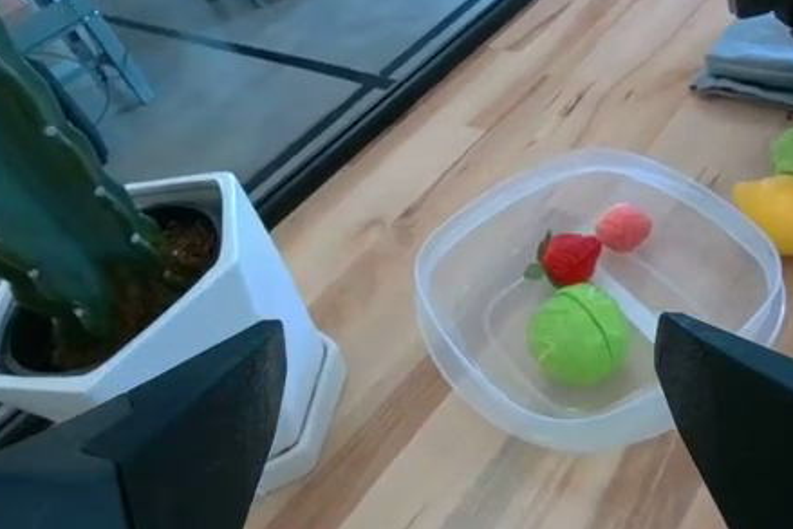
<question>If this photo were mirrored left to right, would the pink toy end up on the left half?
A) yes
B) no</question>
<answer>A)</answer>
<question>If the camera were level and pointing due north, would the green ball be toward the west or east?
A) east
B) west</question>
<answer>A)</answer>
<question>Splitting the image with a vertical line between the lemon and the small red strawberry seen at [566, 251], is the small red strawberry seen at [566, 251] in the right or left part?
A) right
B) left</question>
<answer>B)</answer>
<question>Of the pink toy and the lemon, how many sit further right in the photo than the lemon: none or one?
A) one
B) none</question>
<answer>B)</answer>
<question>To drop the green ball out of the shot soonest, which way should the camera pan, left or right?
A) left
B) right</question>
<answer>A)</answer>
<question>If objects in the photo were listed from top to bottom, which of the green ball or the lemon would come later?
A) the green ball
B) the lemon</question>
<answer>A)</answer>
